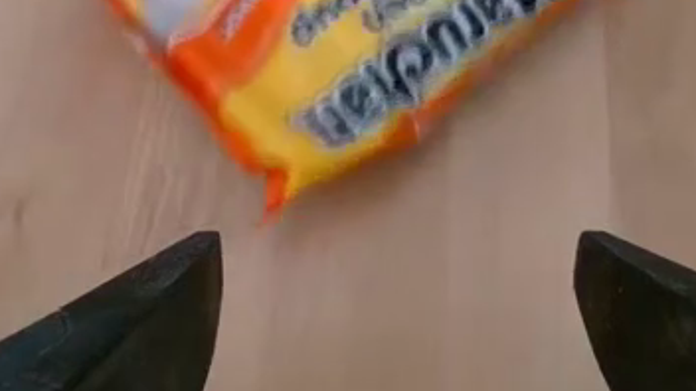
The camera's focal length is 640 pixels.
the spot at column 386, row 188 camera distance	184 millimetres.
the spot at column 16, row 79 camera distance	200 millimetres.
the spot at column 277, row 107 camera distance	158 millimetres.
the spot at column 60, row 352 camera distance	66 millimetres.
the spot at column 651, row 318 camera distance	87 millimetres.
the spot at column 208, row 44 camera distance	163 millimetres.
